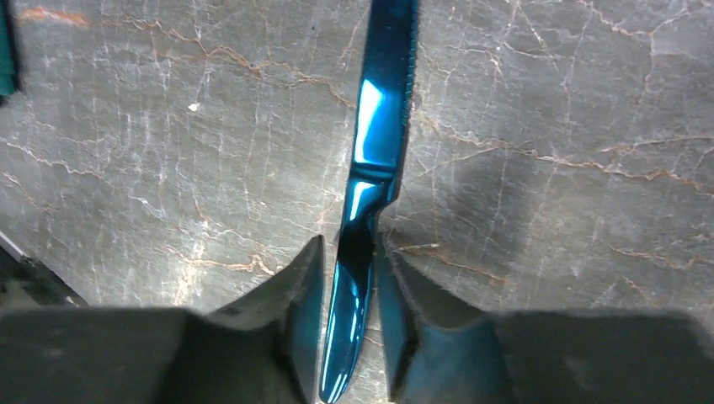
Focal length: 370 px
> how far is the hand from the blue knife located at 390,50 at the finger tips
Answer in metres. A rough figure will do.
0.08m from the fingertips.
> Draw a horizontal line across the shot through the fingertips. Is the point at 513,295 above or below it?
In the shot, the point at 513,295 is below the fingertips.
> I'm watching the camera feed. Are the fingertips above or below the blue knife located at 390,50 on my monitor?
The fingertips appear below the blue knife located at 390,50 in the photo.
